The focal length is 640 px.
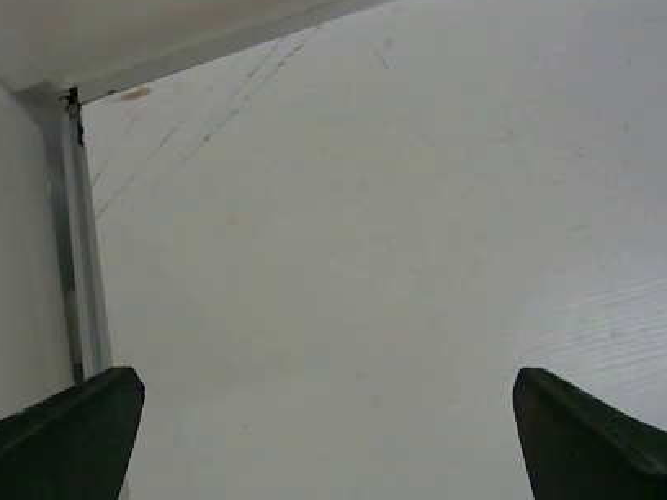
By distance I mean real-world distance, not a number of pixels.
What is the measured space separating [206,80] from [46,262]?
0.764 feet

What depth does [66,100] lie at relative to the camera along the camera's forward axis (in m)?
0.679

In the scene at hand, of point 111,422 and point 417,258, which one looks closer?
point 111,422

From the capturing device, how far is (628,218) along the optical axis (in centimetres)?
49.3

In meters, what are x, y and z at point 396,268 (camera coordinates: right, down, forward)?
(0.051, 0.016, 0.516)

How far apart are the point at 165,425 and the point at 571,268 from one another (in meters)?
0.341

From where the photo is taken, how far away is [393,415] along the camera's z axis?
1.540 ft

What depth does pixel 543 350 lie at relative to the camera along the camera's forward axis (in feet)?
1.529

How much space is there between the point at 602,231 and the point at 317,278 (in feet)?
0.749

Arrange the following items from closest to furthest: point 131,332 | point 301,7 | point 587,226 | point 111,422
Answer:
point 111,422
point 587,226
point 131,332
point 301,7

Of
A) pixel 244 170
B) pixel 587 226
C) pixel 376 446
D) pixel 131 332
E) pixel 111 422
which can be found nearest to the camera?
pixel 111 422

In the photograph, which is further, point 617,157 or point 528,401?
point 617,157

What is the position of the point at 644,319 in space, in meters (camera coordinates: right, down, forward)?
(0.231, 0.051, 0.460)

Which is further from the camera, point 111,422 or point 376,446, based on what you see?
point 376,446

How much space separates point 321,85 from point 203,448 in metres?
0.336

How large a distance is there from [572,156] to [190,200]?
330 millimetres

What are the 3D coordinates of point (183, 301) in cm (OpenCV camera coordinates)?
(-12.6, 4.4, 54.3)

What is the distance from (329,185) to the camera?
1.832ft

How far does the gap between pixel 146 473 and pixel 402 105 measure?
1.231 feet

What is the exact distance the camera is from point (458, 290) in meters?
0.498

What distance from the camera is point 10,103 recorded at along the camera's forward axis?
675 millimetres

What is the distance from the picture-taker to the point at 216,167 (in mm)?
589

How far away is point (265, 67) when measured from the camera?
62.3 cm
